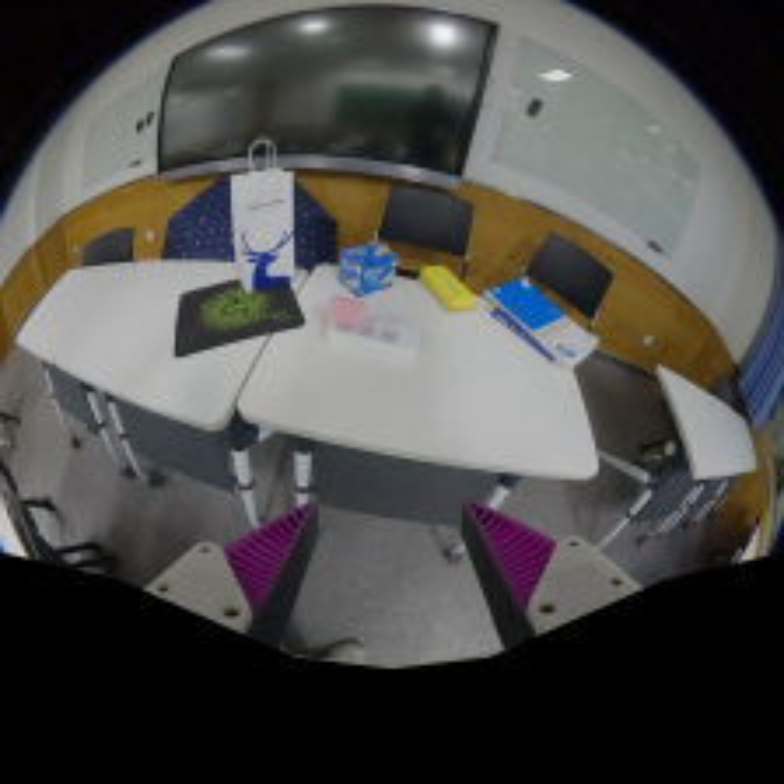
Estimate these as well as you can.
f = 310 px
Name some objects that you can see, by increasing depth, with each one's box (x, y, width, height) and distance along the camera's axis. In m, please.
white paper bag: [231, 168, 63, 122], 0.502 m
pink sticky note pad: [329, 298, 35, 28], 0.545 m
black mouse pad: [175, 280, 129, 77], 0.583 m
white power strip: [326, 322, 94, 38], 0.585 m
blue patterned box: [340, 242, 59, 56], 0.651 m
yellow box: [420, 266, 56, 46], 0.738 m
black chair: [374, 186, 98, 94], 1.294 m
black chair: [525, 234, 87, 92], 1.304 m

